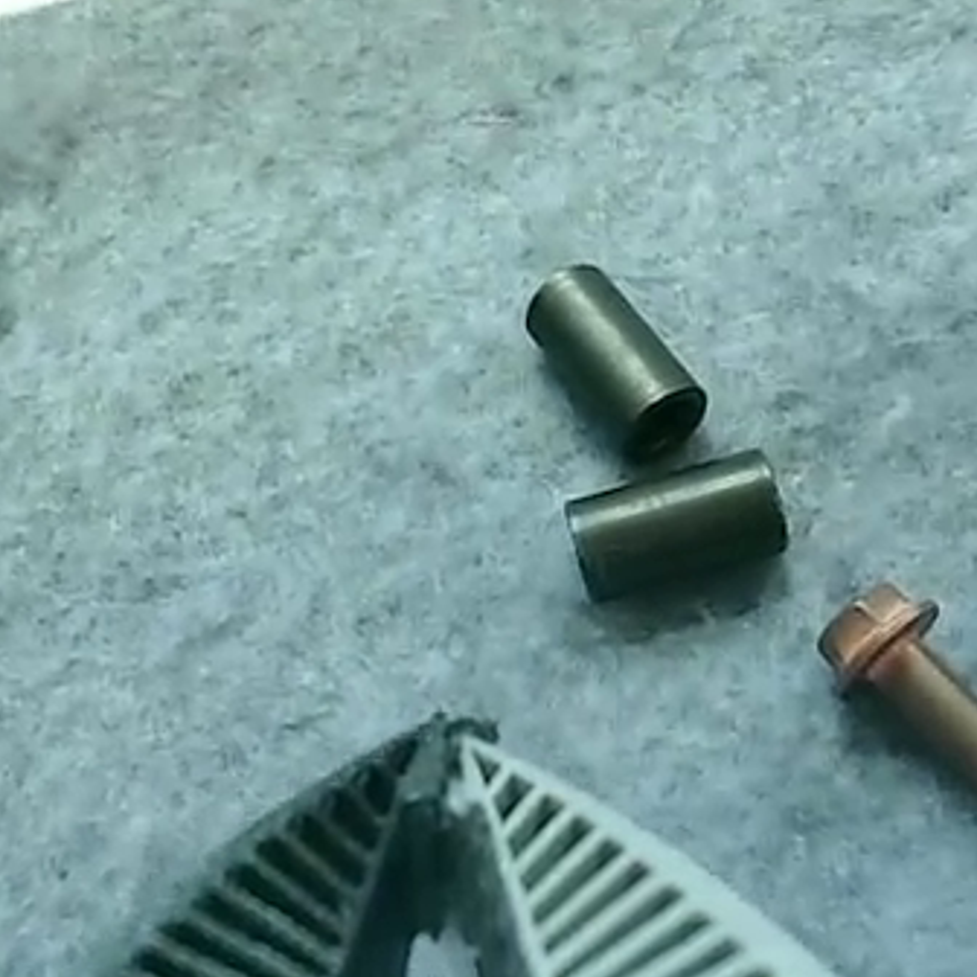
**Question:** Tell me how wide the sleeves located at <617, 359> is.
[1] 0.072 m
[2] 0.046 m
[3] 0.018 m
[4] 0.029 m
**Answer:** [3] 0.018 m

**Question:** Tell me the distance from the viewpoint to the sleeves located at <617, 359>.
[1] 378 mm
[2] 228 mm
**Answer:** [2] 228 mm

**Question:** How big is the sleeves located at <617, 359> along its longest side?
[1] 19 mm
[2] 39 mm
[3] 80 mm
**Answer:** [2] 39 mm

